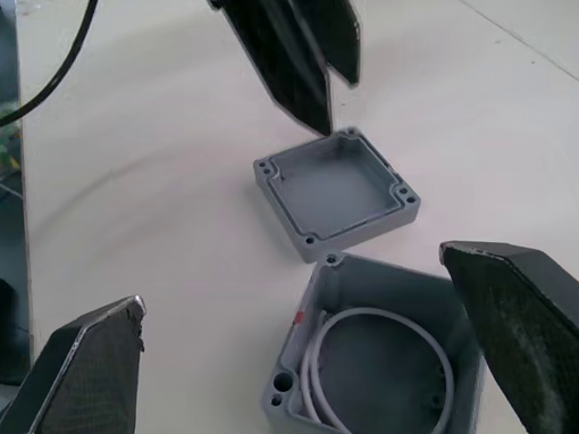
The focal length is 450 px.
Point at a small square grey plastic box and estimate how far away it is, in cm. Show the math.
Position in the image: (337, 195)
Endpoints: (277, 214), (392, 168)
Size in the image = √((392 − 277)² + (214 − 168)²) = 124 px
True size ≈ 7.3 cm
Distance from the camera = focal length × true size ÷ size in the image = 450 × 7.3 ÷ 124 = 26.5 cm
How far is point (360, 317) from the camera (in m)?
0.203
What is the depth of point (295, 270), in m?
0.235
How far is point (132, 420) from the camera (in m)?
0.090
